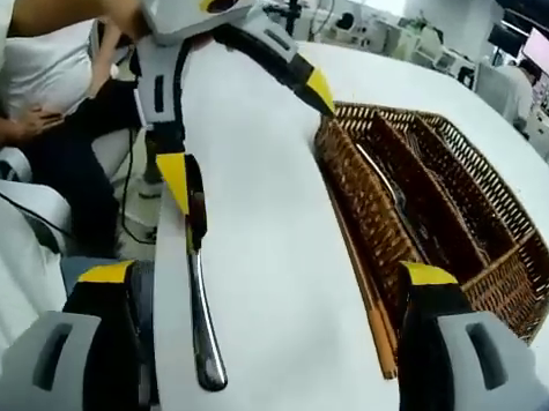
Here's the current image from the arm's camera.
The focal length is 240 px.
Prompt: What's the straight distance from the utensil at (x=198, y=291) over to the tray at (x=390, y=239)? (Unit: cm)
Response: 15.6

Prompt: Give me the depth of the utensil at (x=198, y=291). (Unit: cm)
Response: 16.8

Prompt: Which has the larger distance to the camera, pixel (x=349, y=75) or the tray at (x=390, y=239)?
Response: pixel (x=349, y=75)

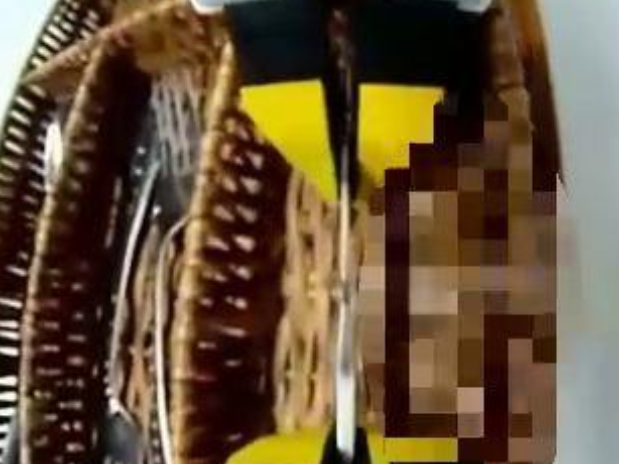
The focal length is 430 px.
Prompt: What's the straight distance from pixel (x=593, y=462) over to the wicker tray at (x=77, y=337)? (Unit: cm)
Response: 20.4

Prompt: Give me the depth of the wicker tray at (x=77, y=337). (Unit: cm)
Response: 16.3

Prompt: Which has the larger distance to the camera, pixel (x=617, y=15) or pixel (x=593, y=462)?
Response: pixel (x=617, y=15)

